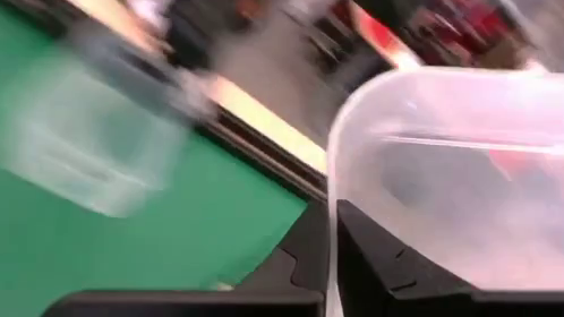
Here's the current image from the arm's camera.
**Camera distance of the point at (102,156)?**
Around 42.3 cm.

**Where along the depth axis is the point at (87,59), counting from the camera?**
Around 49.4 cm.

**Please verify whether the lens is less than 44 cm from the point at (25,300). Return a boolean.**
True

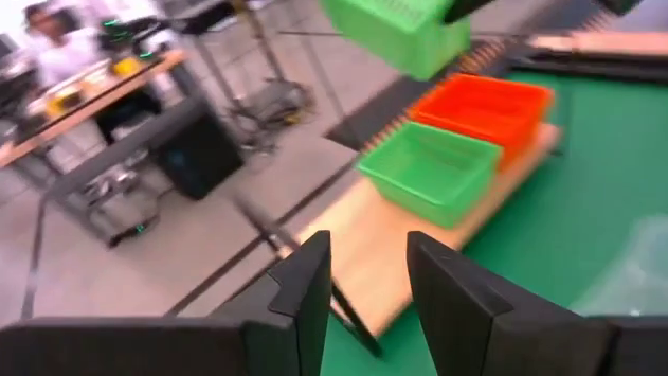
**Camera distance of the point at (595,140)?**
Around 50.9 cm.

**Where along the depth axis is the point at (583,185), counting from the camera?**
Around 45.9 cm.

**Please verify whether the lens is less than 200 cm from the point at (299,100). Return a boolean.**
False

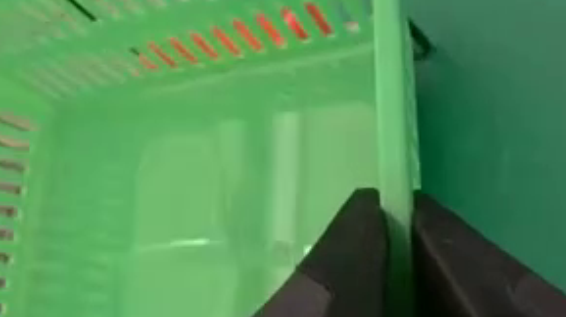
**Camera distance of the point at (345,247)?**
Around 8.2 cm.

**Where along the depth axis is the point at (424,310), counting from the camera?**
Around 8.5 cm.

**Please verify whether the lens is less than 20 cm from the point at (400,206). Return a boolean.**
True

